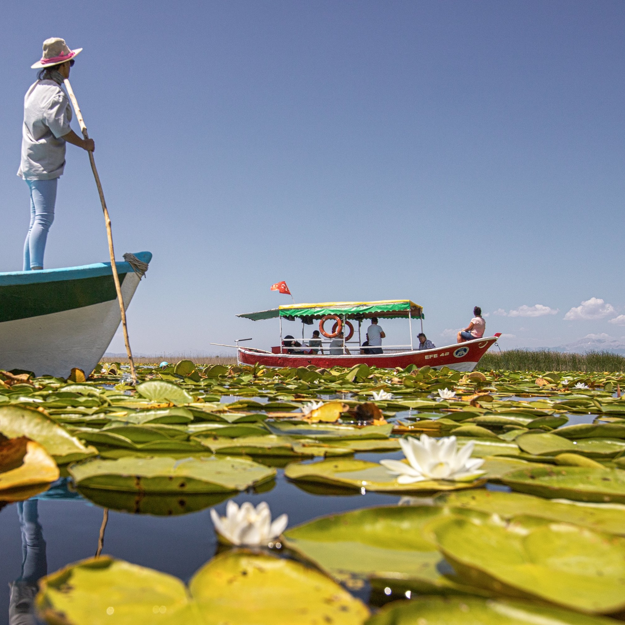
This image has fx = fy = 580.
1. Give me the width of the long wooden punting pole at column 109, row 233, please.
0.04 meters
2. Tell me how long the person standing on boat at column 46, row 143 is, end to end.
1.70 meters
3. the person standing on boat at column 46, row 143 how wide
0.53 meters
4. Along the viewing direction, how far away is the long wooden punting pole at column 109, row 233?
4.14 meters
